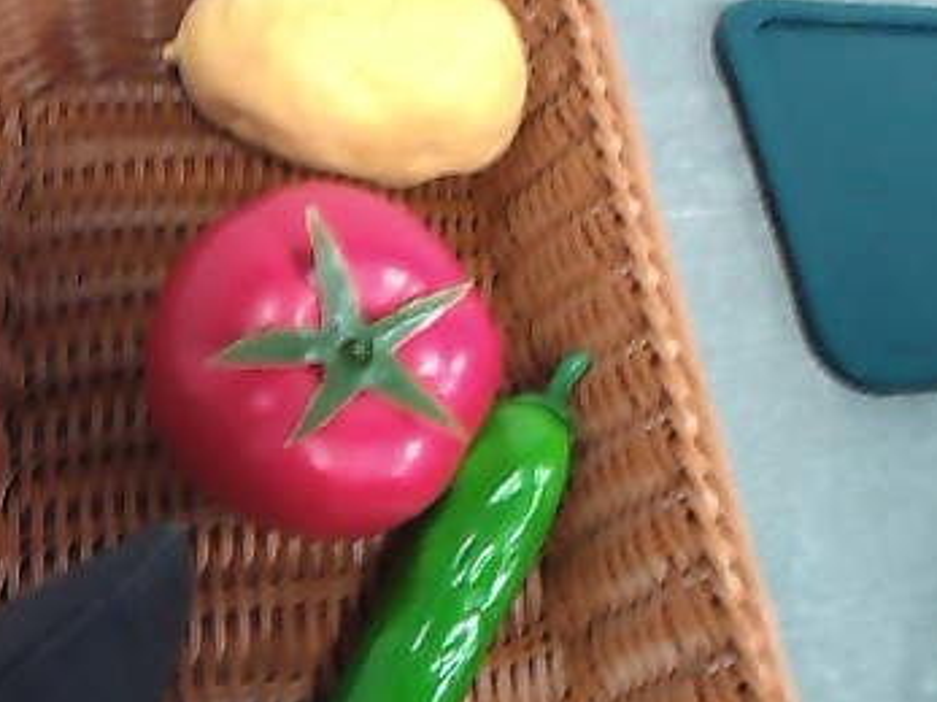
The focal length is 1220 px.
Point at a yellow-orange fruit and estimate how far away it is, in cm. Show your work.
Position in the image: (352, 60)
Edge pixels: (194, 2), (522, 111)
Apparent size = √((522 − 194)² + (111 − 2)²) = 346 px
Actual size ≈ 9.1 cm
Depth = focal length × actual size / apparent size = 1220 × 9.1 / 346 = 32.1 cm
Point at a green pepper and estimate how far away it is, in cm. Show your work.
Position in the image: (427, 643)
Edge pixels: (381, 607), (484, 661)
Apparent size = √((484 − 381)² + (661 − 607)²) = 116 px
Actual size ≈ 2.7 cm
Depth = focal length × actual size / apparent size = 1220 × 2.7 / 116 = 28.4 cm
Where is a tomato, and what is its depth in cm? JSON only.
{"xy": [325, 360], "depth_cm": 26.5}
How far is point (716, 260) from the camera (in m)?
0.416
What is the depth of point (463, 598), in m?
0.289
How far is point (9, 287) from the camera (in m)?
0.316
